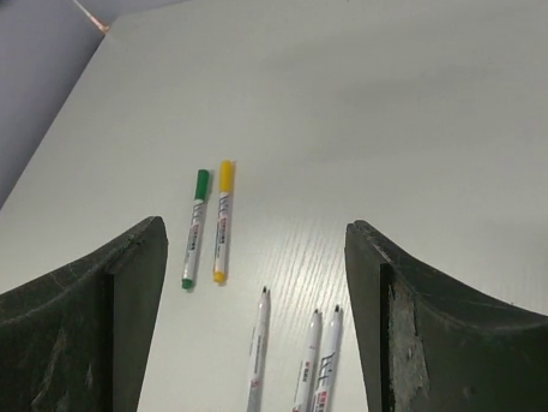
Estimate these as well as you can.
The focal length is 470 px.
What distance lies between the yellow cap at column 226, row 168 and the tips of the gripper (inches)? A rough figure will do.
15 in.
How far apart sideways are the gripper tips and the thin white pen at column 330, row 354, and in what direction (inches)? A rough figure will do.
Right by 2 in.
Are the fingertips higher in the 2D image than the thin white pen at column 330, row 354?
Yes.
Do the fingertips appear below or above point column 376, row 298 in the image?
Above.
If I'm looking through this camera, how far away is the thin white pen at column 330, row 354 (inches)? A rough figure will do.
14 in.
